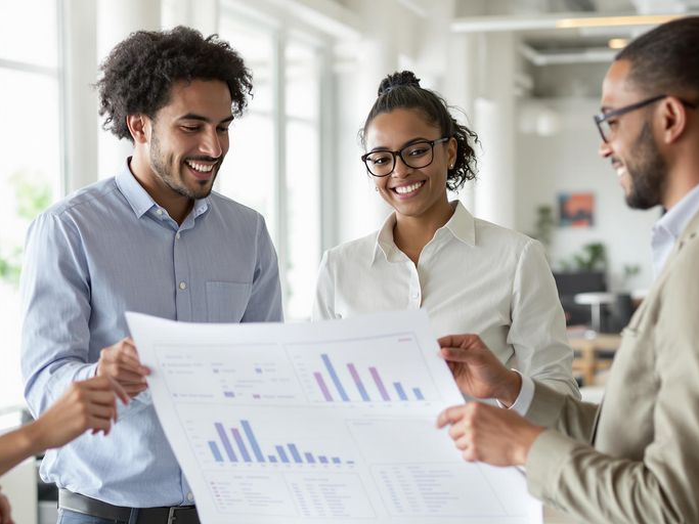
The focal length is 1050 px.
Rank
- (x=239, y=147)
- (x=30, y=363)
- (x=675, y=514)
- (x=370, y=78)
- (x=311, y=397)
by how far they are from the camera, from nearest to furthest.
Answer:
1. (x=675, y=514)
2. (x=311, y=397)
3. (x=30, y=363)
4. (x=239, y=147)
5. (x=370, y=78)

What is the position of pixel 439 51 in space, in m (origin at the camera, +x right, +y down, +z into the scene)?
(1.01, -2.37, 11.92)

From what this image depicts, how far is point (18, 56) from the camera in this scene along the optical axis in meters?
5.46

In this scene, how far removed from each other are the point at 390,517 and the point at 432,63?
1068 cm

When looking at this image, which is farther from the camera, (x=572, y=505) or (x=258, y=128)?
(x=258, y=128)

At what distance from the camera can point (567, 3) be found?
11.6 m

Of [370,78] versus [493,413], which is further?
[370,78]

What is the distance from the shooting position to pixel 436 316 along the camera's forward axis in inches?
98.6

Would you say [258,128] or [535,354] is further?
[258,128]

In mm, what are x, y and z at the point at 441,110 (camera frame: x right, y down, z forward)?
(225, -372, 2598)

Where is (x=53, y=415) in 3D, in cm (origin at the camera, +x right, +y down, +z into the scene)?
(-44, 23, 155)

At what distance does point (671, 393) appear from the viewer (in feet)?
4.65

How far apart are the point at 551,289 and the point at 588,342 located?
7604 millimetres

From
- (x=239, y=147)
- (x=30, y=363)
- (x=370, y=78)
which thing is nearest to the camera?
(x=30, y=363)

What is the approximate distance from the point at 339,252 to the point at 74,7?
3477mm

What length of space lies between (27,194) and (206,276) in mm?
3565

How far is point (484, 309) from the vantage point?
2.45 m

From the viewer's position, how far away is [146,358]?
1.73 meters

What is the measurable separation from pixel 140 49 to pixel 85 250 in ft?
1.73

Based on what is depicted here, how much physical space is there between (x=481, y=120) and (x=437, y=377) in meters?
12.7

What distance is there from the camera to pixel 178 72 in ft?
7.69

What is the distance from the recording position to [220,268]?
92.9 inches

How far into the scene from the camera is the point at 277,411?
170 cm
